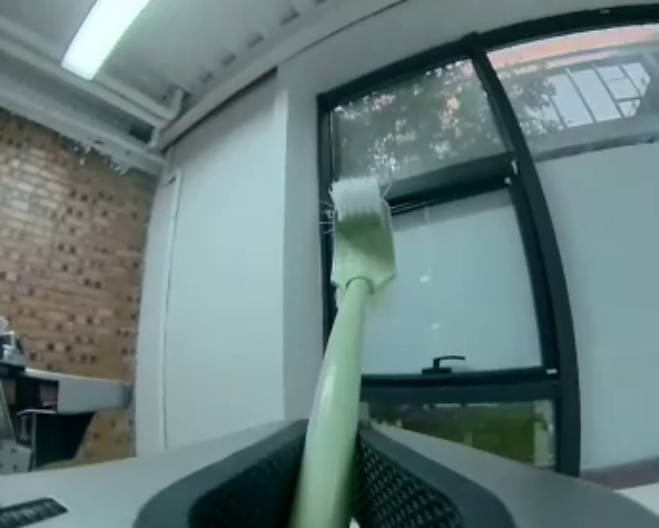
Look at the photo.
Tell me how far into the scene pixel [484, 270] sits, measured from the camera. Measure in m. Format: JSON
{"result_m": 1.190}
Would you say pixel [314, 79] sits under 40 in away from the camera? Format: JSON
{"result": false}
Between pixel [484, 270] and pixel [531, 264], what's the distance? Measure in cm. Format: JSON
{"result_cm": 20.7}
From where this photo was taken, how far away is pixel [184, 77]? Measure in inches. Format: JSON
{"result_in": 71.8}
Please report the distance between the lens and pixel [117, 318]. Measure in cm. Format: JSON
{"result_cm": 173.2}
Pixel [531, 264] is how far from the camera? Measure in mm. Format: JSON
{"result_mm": 1080}
